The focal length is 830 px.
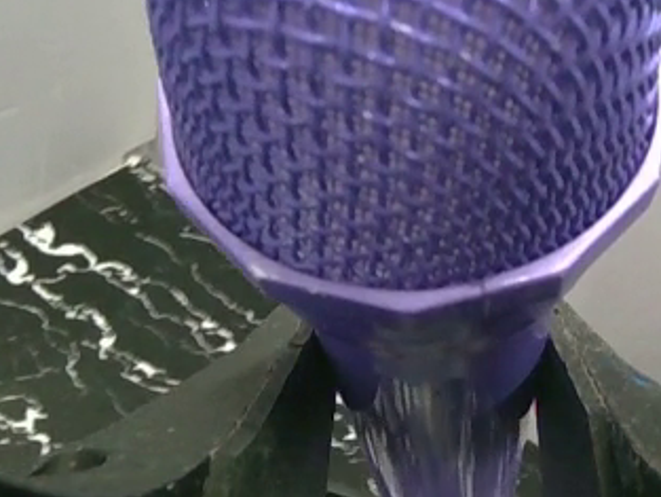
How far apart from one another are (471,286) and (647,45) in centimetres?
2.8

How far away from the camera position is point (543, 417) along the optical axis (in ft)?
0.284

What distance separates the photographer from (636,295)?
0.598 meters

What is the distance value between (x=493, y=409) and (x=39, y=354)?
0.634 metres

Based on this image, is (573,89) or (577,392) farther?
(577,392)

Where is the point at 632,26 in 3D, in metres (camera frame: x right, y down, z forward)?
(0.026, -0.019, 0.068)

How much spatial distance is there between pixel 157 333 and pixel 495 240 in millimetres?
652

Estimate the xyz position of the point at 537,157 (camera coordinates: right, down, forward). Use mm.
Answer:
(18, -8, 71)

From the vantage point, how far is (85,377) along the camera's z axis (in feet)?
2.185

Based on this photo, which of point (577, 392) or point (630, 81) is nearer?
point (630, 81)

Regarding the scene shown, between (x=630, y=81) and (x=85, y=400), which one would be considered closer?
(x=630, y=81)

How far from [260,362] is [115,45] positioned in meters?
0.676

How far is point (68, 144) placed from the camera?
76.1cm

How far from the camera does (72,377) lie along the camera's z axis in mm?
664

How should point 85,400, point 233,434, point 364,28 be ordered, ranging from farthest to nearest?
point 85,400 > point 233,434 > point 364,28

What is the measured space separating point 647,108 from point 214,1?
0.042 m

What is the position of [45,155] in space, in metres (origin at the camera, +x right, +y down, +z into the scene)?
(-0.242, -0.081, 0.745)

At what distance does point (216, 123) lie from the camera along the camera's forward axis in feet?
0.247

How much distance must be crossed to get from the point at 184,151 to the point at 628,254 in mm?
552

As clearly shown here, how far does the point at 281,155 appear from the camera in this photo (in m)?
0.073

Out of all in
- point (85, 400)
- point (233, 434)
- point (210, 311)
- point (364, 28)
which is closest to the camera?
point (364, 28)

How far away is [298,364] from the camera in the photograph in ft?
0.340

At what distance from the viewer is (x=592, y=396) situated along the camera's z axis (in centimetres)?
8.9
